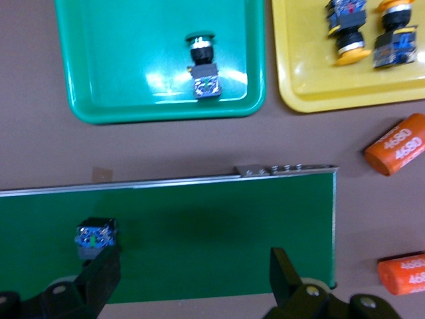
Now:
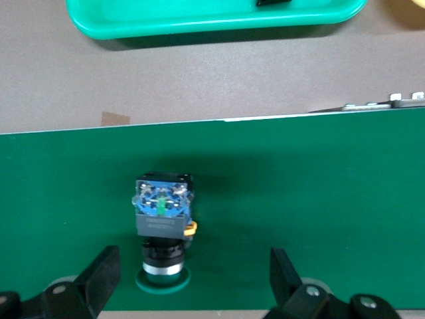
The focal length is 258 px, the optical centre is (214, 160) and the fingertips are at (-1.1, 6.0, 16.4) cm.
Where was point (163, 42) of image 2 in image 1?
[136, 122]
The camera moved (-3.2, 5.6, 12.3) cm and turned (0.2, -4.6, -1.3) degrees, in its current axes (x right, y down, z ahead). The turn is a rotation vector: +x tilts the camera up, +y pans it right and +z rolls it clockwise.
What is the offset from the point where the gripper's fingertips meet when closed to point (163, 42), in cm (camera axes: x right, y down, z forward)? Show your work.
In image 1: (136, 122)
Lens distortion: small
Corrected for the turn = (136, 122) rotated by (-0.2, 4.6, 1.3) degrees = (159, 122)
Shift in y = 122 − 42 = 80 px
Pixels from centre = 122 − 160 = -38 px
Depth = (focal length × move down − pixels from centre × move ahead) / shift = (258 × 5.6 − (-38) × 12.3) / 80 = (1444.8 − (-467.4)) / 80 = 1912.2 / 80 = 23.9 cm
Right of the camera = (x − centre x) × depth / focal length = (163 − 214) × 23.9 / 258 = -4.7 cm
Down from the camera = (y − centre y) × depth / focal length = (42 − 160) × 23.9 / 258 = -10.9 cm
From the fingertips = (right, down, depth) − fingertips = (-4.7, -10.9, 23.9) − (-1.1, 6.0, 16.4) = (-3.6, -16.9, 7.5) cm
Is that point where the fingertips would close? no
